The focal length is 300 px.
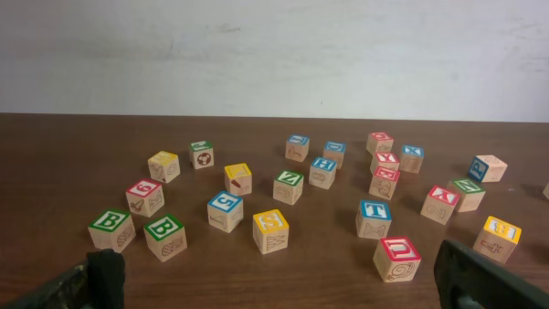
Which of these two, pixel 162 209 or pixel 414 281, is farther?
pixel 162 209

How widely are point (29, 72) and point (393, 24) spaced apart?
69.4 centimetres

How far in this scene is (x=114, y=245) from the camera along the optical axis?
296 millimetres

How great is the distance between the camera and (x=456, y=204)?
386 millimetres

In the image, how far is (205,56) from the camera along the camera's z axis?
1.838 feet

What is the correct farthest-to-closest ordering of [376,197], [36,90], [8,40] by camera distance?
[36,90], [8,40], [376,197]

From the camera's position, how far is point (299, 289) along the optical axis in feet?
0.911

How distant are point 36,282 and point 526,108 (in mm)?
884

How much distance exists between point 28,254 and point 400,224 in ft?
1.348

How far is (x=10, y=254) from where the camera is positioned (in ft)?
0.971

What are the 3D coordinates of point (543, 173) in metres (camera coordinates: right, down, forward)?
(0.432, 0.030, 0.476)

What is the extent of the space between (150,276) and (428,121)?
2.013 feet

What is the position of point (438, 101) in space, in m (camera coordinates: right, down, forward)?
(0.345, -0.111, 0.628)

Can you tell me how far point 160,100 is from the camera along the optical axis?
600 millimetres

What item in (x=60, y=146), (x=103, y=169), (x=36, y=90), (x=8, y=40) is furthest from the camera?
(x=36, y=90)

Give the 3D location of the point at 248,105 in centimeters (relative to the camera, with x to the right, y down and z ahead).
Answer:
(-5.3, -10.1, 61.5)

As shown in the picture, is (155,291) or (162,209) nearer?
(155,291)

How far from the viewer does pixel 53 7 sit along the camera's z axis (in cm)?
50.8

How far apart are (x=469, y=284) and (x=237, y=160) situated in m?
0.416

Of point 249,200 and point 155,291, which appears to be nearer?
point 155,291

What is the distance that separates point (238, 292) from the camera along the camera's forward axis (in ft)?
0.892

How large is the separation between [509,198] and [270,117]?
0.422 meters

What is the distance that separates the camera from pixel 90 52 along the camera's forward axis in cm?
54.8
